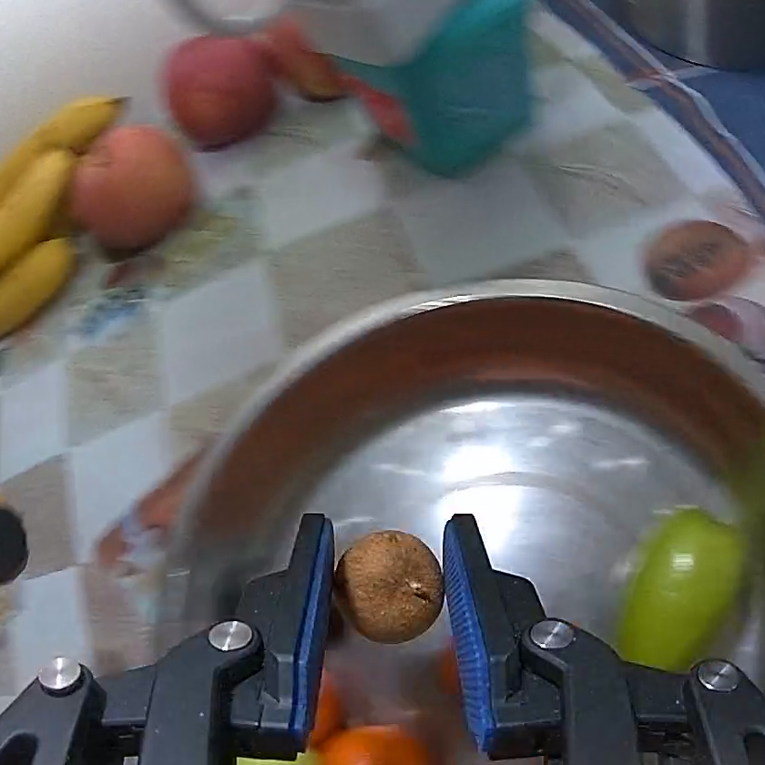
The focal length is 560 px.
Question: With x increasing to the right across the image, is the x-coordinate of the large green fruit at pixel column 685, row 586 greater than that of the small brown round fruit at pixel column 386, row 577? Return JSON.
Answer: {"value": "yes"}

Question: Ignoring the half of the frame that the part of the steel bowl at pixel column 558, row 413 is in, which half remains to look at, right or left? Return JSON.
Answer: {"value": "left"}

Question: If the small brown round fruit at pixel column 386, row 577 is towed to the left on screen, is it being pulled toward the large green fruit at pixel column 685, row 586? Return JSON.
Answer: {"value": "no"}

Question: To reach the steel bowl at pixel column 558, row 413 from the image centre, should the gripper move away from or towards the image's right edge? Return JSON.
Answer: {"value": "towards"}

